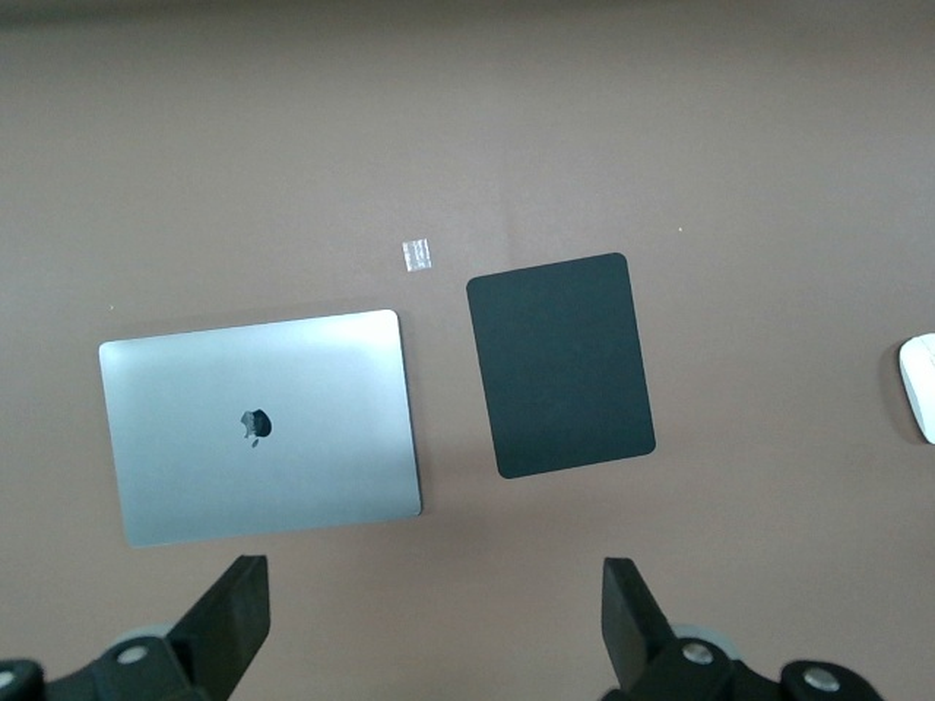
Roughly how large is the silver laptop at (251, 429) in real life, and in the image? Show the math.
Actual span ≈ 30.4 cm
Opposite edges: (112, 446), (408, 412)
Span in the image = √((408 - 112)² + (446 - 412)²) = 298 px
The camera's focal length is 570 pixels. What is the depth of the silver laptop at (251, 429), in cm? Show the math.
Depth = focal length · actual span / span in the image = 570 · 30.4 / 298 = 58.1 cm
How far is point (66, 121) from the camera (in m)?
0.564
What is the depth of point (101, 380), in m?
0.577
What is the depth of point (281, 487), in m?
0.573
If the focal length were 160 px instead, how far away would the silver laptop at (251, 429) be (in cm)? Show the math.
Depth = focal length · actual span / span in the image = 160 · 30.4 / 298 = 16.3 cm
